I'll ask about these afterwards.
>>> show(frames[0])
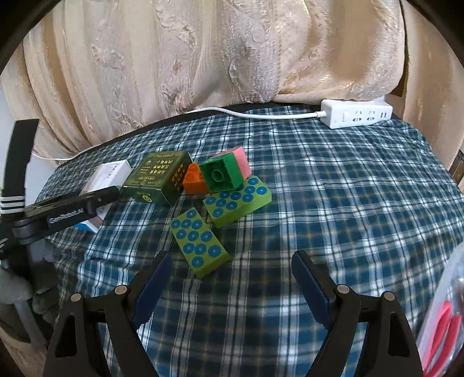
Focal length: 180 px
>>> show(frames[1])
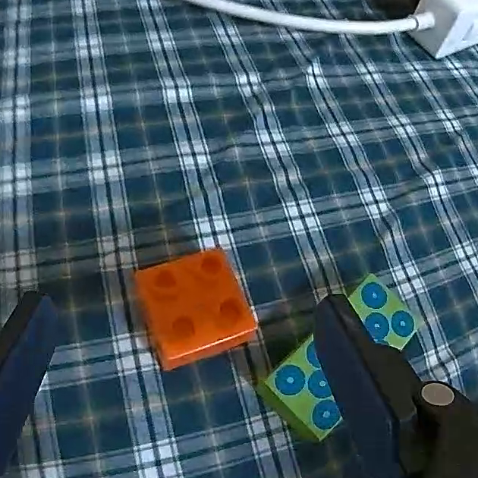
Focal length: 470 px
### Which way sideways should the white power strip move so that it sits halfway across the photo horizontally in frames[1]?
Left.

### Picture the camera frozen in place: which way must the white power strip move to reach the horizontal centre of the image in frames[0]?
Left.

